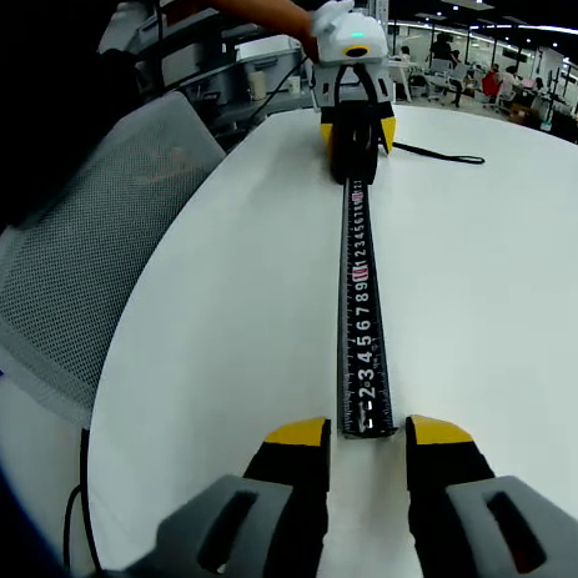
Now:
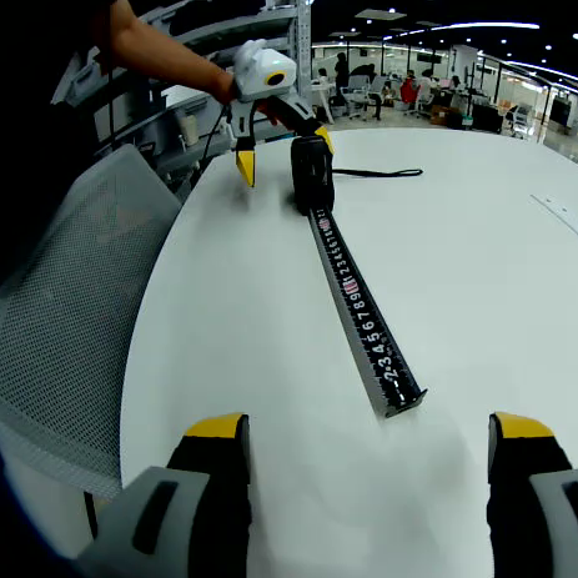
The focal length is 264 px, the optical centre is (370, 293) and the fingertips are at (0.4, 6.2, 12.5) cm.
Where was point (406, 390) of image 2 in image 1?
[377, 417]
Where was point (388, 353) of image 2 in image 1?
[374, 366]
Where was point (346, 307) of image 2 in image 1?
[346, 297]
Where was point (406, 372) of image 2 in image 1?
[385, 395]
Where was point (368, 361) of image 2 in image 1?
[347, 369]
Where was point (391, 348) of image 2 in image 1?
[378, 361]
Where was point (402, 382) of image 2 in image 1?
[377, 406]
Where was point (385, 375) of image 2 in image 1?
[360, 391]
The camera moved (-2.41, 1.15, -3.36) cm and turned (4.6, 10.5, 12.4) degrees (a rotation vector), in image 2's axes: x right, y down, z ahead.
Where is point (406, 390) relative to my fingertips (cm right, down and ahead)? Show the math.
In image 1: (377, 417)
Lens distortion: small
Without the rotation = (377, 417) rotated by (-4.6, -10.5, -12.4) degrees = (358, 445)
Disparity in y = 445 - 390 = 55 px
Pixels from centre = 445 - 293 = 152 px
Depth = (focal length * move down - pixels from centre * move ahead) / disparity = (264 * 1.15 - 152 * (-3.36)) / 55 = (303.6 - (-510.72)) / 55 = 814.32 / 55 = 14.8 cm
Right of the camera: about 2.1 cm
Down from the camera: about 5.7 cm
From the fingertips = (right, down, depth) - fingertips = (2.1, 5.7, 14.8) - (0.4, 6.2, 12.5) = (1.7, -0.5, 2.3) cm
Is that point where the fingertips would close? no
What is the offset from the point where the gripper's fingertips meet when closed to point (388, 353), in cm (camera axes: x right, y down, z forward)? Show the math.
In image 1: (374, 366)
Lens distortion: small
Without the rotation = (374, 366) rotated by (-4.6, -10.5, -12.4) degrees = (344, 393)
Disparity in x = 344 - 388 = -44 px
Pixels from centre = 344 - 370 = -26 px
Depth = (focal length * move right - pixels from centre * move ahead) / disparity = (264 * (-2.41) - (-26) * (-3.36)) / (-44) = (-636.24 - 87.36) / (-44) = -723.6 / (-44) = 16.4 cm
Right of the camera = (x - centre x) * depth / focal length = (388 - 370) * 16.4 / 264 = 1.1 cm
Down from the camera = (y - centre y) * depth / focal length = (353 - 293) * 16.4 / 264 = 3.7 cm
From the fingertips = (right, down, depth) - fingertips = (1.1, 3.7, 16.4) - (0.4, 6.2, 12.5) = (0.7, -2.5, 3.9) cm
Is that point where the fingertips would close? no
